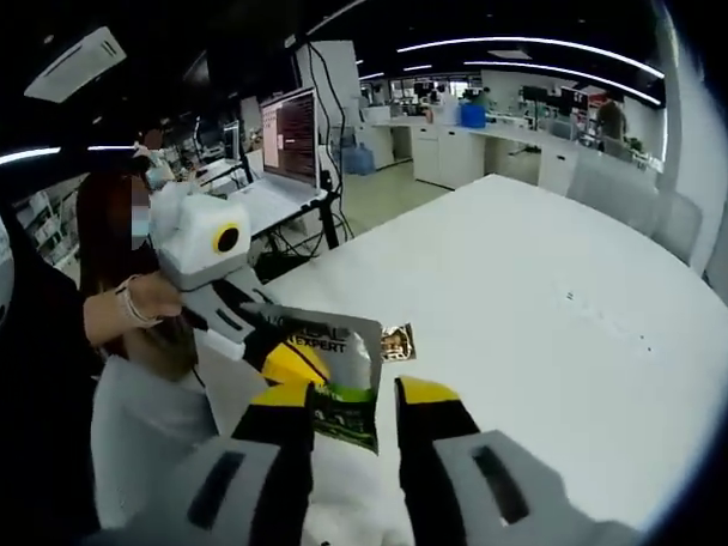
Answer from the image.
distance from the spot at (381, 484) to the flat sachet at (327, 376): 160 mm.
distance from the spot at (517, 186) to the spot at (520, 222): 327 mm.
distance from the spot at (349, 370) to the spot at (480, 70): 6072 mm.
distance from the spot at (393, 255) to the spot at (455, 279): 148 mm.
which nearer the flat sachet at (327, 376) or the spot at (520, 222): The flat sachet at (327, 376).
